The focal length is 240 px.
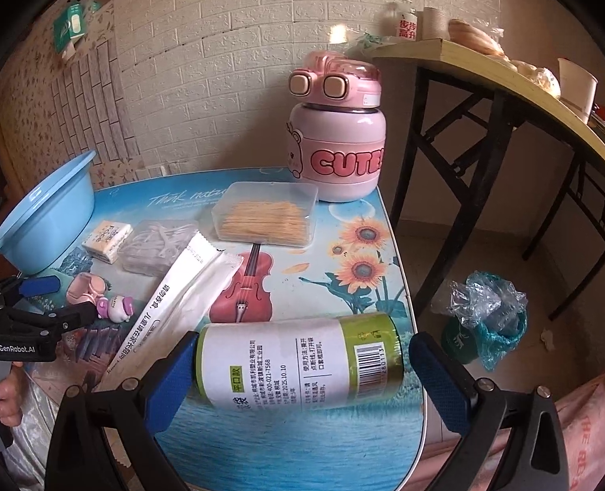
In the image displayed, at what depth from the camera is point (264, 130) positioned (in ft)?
2.51

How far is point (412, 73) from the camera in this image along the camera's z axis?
55.8 centimetres

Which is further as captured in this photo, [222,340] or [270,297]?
[270,297]

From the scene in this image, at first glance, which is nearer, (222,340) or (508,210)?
(222,340)

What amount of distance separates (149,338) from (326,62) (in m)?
0.27

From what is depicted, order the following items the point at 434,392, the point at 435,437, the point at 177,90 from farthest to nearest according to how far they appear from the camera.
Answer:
the point at 177,90
the point at 435,437
the point at 434,392

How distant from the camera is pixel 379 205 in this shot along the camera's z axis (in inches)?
10.19

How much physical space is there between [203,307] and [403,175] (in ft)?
2.45

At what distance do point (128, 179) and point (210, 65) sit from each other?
68.8 centimetres

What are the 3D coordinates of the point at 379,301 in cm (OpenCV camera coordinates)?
(5.6, 4.0, 16.5)

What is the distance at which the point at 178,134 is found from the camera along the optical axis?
0.78 meters

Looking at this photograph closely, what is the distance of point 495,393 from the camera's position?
0.05 metres

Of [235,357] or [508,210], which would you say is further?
[508,210]

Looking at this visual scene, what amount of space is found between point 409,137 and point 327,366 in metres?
0.73

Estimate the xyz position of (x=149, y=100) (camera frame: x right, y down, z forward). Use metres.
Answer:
(-0.584, -0.569, 0.662)

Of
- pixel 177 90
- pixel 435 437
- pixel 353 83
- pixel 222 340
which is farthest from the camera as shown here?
pixel 177 90

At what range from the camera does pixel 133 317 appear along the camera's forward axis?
0.15 m

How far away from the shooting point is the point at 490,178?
0.949ft

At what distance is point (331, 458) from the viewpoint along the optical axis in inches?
3.48

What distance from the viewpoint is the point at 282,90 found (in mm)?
661

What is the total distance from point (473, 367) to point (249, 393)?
0.84m

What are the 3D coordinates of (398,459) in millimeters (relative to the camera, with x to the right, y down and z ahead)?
(51, 114, 83)

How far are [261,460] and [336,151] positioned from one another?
0.790 ft
